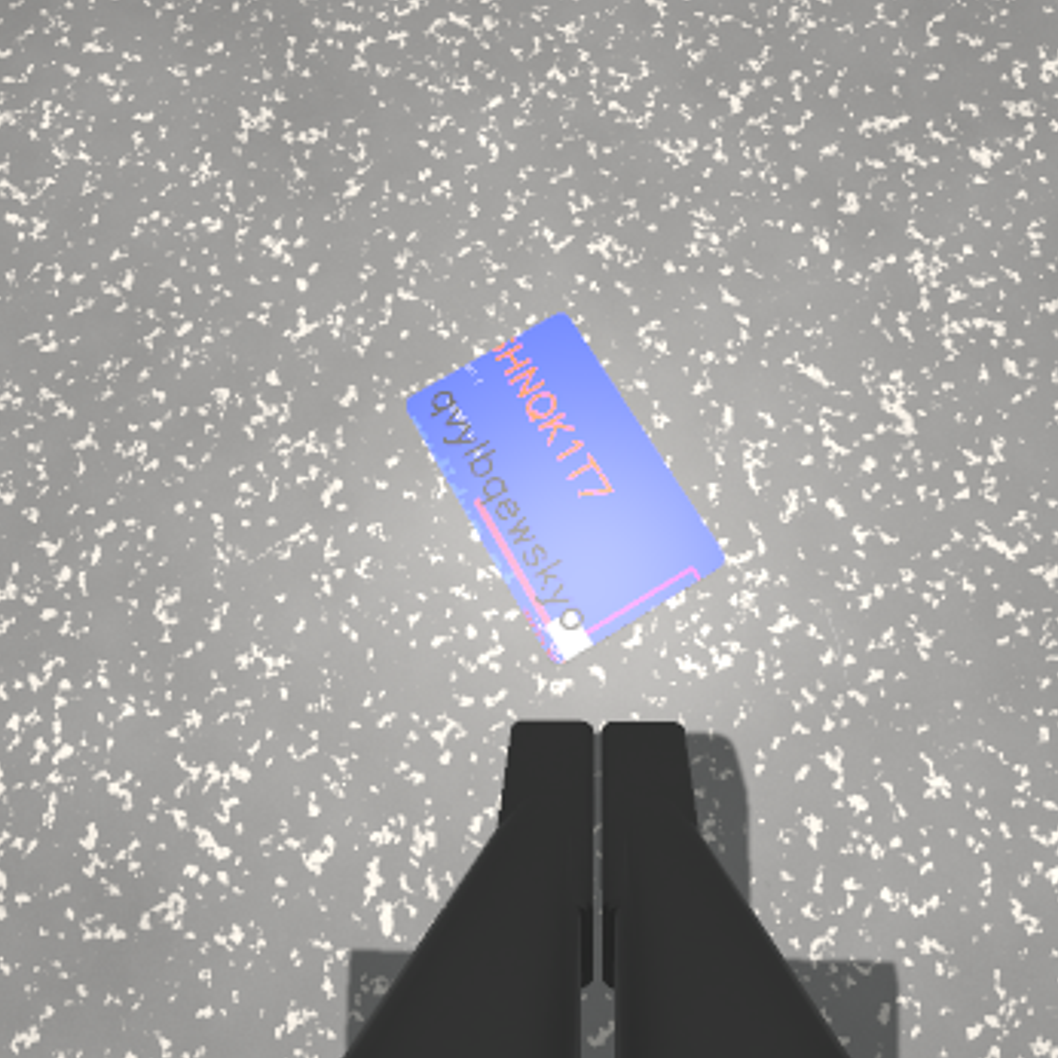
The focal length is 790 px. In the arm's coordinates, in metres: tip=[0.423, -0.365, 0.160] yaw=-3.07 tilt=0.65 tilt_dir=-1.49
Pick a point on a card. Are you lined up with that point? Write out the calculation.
Card: pixel (564, 487)
Going straight down, the gripper lands at: (599, 711)
Error right in the image: about -0.010 m
Error up in the image: about 0.059 m
Image right, in the arm's axes = (cos(yaw), sin(yaw)) = (cos(-3.07), sin(-3.07)) = (-0.997, -0.072)
Image up, in the arm's axes = (-sin(yaw), cos(yaw)) = (0.072, -0.997)
Move = error right * image right + error up * image up = -0.010 * (-0.997, -0.072) + 0.059 * (0.072, -0.997) = (0.014, -0.058) m
Goal = tip + move = (0.423, -0.365) + (0.014, -0.058) = (0.437, -0.423) m
Length of the move = sqrt(0.014^2 + (-0.058)^2) = 0.060 m
Lined up (within 0.02 m)? 0.060 >= 0.02, so no
